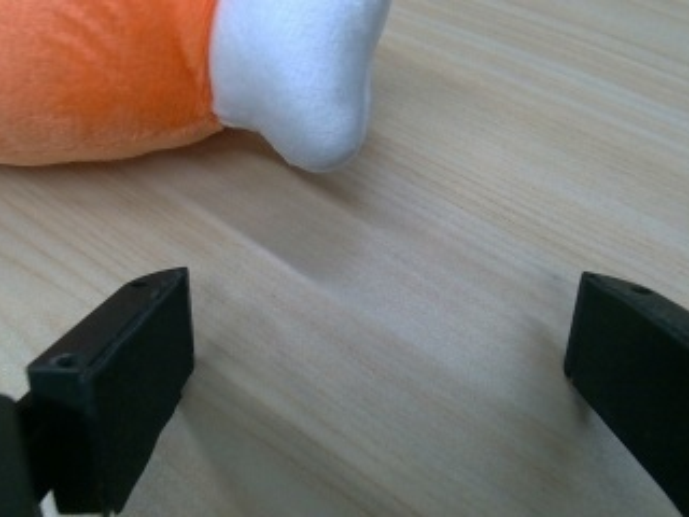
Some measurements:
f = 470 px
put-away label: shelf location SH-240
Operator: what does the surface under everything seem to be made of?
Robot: wood, or something wood-look
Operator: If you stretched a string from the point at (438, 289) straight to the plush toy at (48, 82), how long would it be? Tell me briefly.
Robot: Close to 3.6 inches.
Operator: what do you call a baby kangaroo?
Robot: a joey
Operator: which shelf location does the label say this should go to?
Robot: it should go to shelf location SH-240.
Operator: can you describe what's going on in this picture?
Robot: two black gripper fingers are open over a light surface with a wood grain. part of a soft orange and white plush item is lying at the upper left, and nothing is between the fingers.
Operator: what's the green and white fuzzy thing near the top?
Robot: it's actually orange and white, and it looks like part of a plush toy.
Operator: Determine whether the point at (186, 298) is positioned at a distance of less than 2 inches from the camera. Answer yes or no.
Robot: No.
